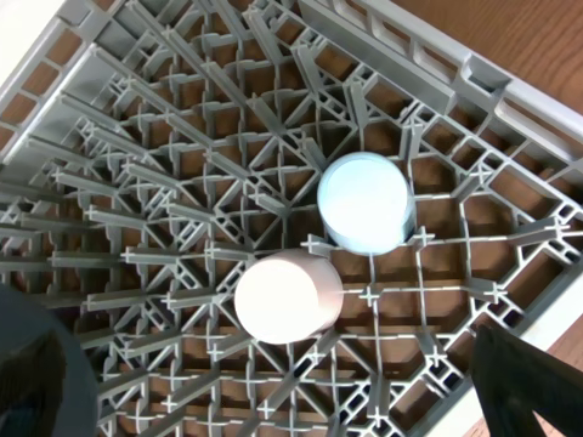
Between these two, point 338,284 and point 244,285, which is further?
point 338,284

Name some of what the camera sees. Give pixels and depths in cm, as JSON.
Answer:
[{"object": "light blue cup", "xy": [364, 199], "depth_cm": 25.5}, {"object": "pink cup", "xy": [289, 298], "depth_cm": 26.3}]

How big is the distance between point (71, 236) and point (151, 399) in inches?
7.80

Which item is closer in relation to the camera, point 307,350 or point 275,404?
point 275,404

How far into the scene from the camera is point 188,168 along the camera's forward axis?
1.323 feet

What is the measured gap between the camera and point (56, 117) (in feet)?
1.348

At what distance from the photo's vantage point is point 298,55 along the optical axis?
1.000 ft

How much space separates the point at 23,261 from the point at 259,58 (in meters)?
0.312

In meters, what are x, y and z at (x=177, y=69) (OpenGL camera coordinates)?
(-0.121, 0.159, -0.413)

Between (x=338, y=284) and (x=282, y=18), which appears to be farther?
(x=282, y=18)

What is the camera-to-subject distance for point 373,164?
255mm

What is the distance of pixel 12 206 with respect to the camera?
44.4cm

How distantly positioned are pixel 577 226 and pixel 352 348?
0.198 m

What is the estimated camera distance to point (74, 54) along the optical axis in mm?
384

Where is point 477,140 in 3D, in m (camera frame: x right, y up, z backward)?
(0.151, 0.064, -0.327)

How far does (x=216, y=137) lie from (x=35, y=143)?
0.199 metres

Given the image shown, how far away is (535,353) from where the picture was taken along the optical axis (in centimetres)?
7.9

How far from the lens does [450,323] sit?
33.3cm
